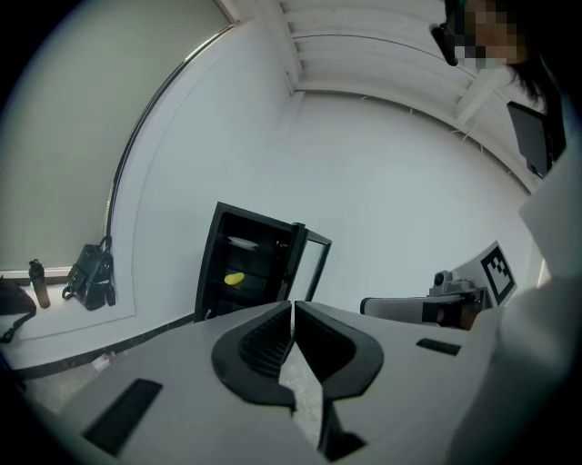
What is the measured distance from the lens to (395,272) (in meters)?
0.980

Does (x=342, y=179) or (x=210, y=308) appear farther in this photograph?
(x=342, y=179)

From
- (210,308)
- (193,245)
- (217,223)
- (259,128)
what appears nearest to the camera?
(217,223)

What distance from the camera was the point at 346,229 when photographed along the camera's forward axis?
3.588 feet

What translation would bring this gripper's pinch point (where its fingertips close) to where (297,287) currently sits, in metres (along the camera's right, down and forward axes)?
(0.036, 0.275, 0.687)

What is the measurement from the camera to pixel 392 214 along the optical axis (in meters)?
1.002

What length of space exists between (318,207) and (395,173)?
77.6 centimetres

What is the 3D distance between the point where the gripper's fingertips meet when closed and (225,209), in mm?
539

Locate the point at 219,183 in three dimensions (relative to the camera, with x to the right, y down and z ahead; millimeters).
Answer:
(-521, -365, 913)

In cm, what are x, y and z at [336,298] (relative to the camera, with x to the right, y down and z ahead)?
(39.8, 56.1, 108.4)

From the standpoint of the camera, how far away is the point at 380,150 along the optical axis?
3.416 feet

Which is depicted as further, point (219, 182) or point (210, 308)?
point (219, 182)

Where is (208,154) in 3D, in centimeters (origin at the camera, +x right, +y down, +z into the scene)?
(-53.7, -51.7, 75.2)

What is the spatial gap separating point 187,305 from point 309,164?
1.608 meters

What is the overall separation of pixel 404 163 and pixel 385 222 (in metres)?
0.625

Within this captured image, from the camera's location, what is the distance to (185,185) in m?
0.681

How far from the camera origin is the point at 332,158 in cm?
113.9

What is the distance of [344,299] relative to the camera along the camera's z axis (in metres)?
1.071

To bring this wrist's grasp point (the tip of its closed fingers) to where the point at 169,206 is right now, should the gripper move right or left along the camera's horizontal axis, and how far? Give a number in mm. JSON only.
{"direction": "left", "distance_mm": 699}

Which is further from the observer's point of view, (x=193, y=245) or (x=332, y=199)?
(x=332, y=199)

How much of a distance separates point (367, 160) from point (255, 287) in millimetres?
1412

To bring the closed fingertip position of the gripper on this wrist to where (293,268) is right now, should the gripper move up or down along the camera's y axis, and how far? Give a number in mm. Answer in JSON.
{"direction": "down", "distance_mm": 92}

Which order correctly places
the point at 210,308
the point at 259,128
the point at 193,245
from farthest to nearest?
the point at 259,128 > the point at 193,245 > the point at 210,308

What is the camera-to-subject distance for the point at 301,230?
55.6 cm

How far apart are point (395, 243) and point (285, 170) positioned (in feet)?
3.853

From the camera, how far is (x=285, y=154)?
1.245 meters

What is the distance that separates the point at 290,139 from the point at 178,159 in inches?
41.68
